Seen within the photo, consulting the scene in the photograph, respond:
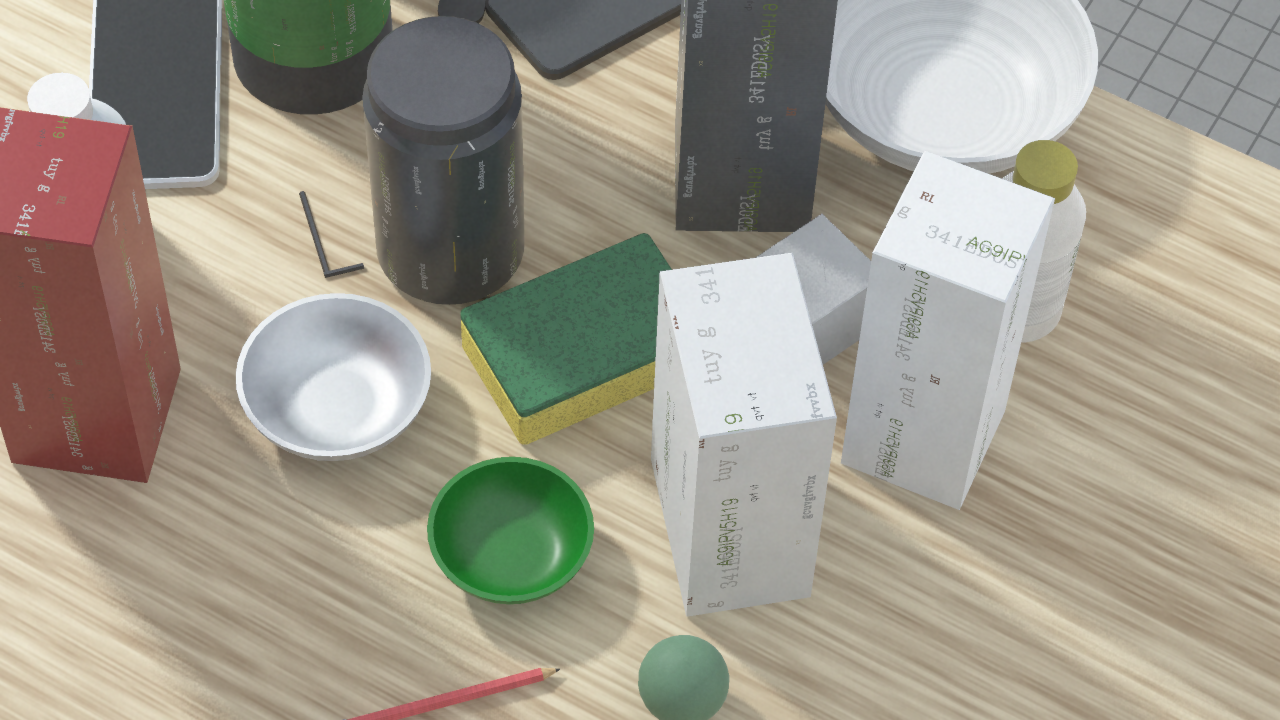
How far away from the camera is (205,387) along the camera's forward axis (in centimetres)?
147.4

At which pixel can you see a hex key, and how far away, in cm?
[319,244], 152.1 cm

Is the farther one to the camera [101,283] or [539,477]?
[539,477]

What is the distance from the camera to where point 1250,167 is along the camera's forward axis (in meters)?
1.566

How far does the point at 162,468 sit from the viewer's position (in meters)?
1.447

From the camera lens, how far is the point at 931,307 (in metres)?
1.319

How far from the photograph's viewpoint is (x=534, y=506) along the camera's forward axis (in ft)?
4.700

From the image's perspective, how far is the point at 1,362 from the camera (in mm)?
1368

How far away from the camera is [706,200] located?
4.958 feet

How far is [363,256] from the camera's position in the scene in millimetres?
1521

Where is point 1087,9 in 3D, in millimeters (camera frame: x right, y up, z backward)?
(376, 295, -2454)

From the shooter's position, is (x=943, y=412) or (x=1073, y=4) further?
(x=1073, y=4)

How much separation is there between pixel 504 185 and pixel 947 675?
32.2 cm

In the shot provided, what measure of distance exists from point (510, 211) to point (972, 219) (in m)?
0.259

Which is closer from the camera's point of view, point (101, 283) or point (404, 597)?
point (101, 283)

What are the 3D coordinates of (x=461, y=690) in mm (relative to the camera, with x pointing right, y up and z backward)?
(-84, -156, -1376)

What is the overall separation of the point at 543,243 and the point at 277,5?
0.604 ft

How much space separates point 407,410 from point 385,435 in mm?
30

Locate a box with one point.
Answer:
(740, 432)
